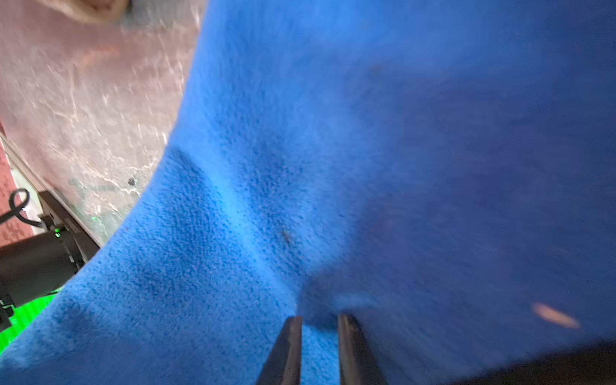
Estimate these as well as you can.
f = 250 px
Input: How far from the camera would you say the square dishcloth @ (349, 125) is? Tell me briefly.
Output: The z-distance from the camera to the square dishcloth @ (349, 125) is 7.3 centimetres.
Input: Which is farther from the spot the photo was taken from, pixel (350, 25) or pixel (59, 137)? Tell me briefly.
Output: Between pixel (350, 25) and pixel (59, 137), the object deeper in the scene is pixel (59, 137).
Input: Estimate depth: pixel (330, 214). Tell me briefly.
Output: From the lens, pixel (330, 214) is about 8.4 centimetres away.
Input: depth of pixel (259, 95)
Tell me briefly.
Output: Pixel (259, 95) sits 8.7 centimetres from the camera.
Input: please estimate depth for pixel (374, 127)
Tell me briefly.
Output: The estimated depth of pixel (374, 127) from the camera is 7.0 centimetres.
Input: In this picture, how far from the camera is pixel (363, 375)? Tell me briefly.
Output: From the viewpoint of this photo, pixel (363, 375) is 6.7 centimetres away.
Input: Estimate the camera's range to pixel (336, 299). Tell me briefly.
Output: Pixel (336, 299) has a depth from the camera of 9.3 centimetres.
